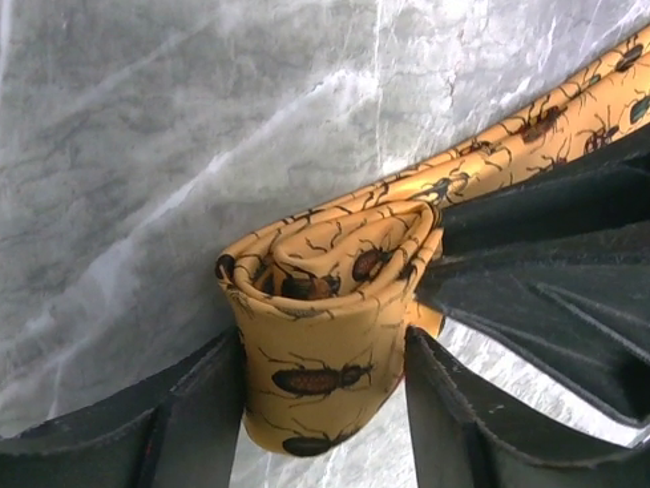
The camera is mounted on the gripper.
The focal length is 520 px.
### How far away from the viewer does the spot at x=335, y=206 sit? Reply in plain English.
The z-distance from the camera to the spot at x=335, y=206 is 15.3 cm.

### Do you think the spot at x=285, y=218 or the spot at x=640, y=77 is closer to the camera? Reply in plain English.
Looking at the spot at x=285, y=218 and the spot at x=640, y=77, what sits nearer the lens is the spot at x=285, y=218.

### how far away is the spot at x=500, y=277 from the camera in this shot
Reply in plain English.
The range from the camera to the spot at x=500, y=277 is 14.2 cm.

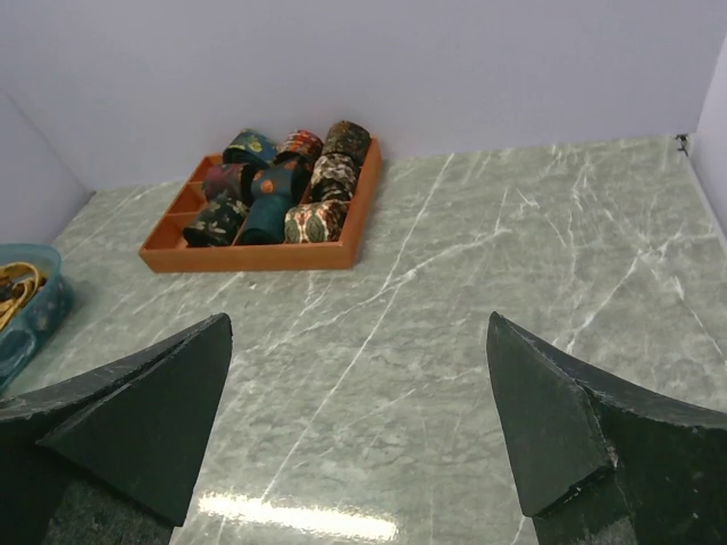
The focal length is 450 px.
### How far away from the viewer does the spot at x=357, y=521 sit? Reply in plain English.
The z-distance from the camera to the spot at x=357, y=521 is 41.2 cm.

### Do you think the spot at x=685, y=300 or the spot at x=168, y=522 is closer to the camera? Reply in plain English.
Looking at the spot at x=685, y=300 and the spot at x=168, y=522, what sits nearer the lens is the spot at x=168, y=522.

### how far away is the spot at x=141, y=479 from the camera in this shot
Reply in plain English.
The range from the camera to the spot at x=141, y=479 is 9.3 cm.

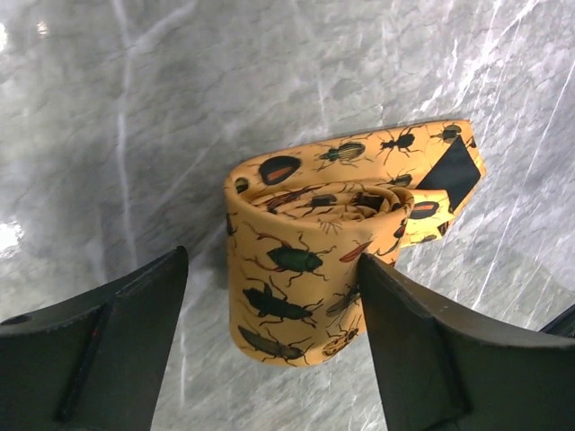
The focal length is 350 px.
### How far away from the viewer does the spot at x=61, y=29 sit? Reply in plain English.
The z-distance from the camera to the spot at x=61, y=29 is 10.9 cm.

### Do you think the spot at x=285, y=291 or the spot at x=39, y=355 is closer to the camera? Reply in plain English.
Looking at the spot at x=285, y=291 and the spot at x=39, y=355, what sits nearer the lens is the spot at x=39, y=355.

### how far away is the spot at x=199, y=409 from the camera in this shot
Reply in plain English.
The range from the camera to the spot at x=199, y=409 is 19.5 cm.

